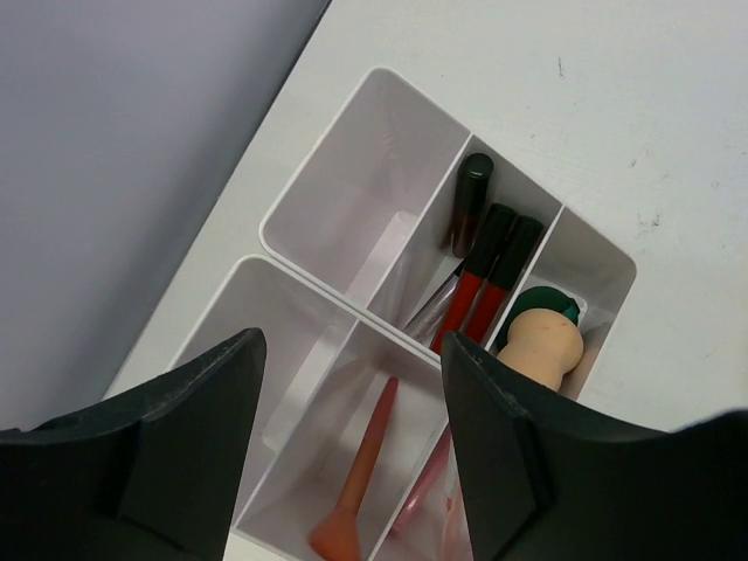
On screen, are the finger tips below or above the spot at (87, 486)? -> Above.
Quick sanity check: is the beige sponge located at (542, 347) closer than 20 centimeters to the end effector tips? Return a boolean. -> True
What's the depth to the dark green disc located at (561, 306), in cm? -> Roughly 25.2 centimeters.
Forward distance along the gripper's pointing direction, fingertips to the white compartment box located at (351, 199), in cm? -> Roughly 10.3 centimeters.
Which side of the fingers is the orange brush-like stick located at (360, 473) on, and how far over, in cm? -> 0.1 centimeters to the right.
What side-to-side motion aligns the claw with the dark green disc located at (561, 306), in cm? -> 11.2 centimeters to the right.
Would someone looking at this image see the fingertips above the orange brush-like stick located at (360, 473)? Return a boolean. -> True.
